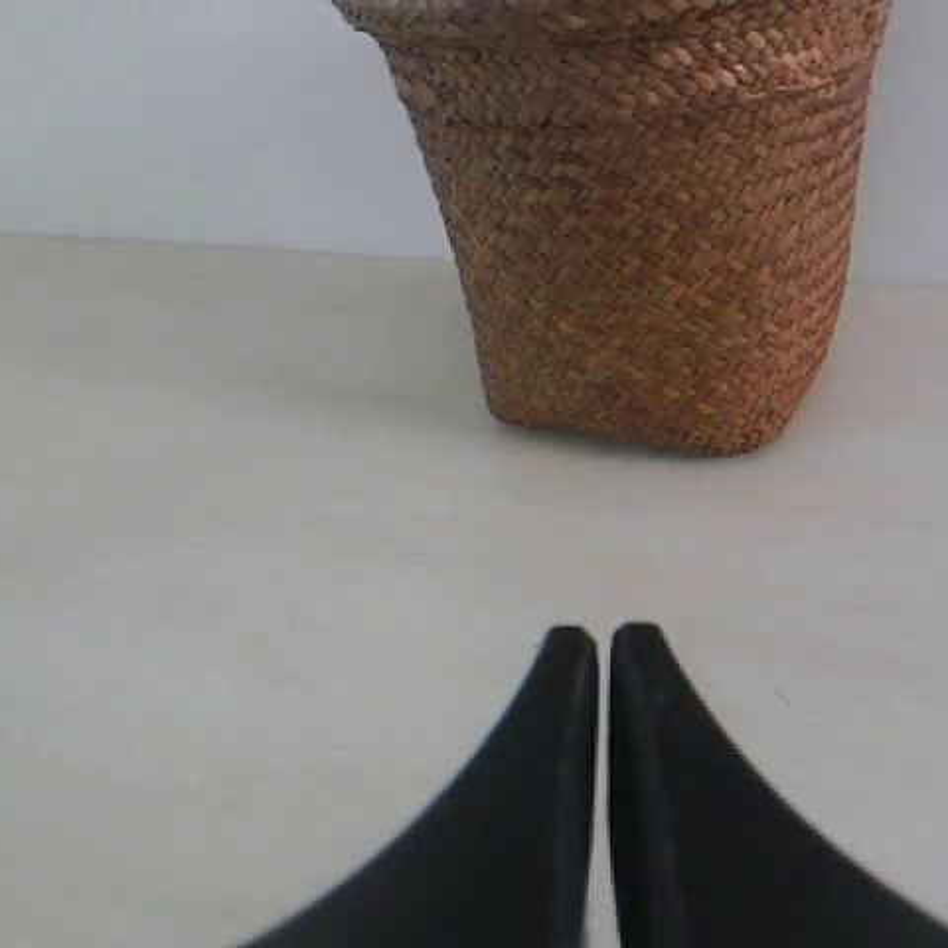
Operator: tcp to the basket near 648,237 along the approach axis, how far
Options: 15 centimeters | 127 centimeters | 63 centimeters | 31 centimeters
Robot: 31 centimeters
Operator: Operator question: how far should I jog the arm left/right and up/down to center on the basket near 648,237 (cm)? No need to be exact.
Robot: 2 centimeters right, then 1 centimeter up.
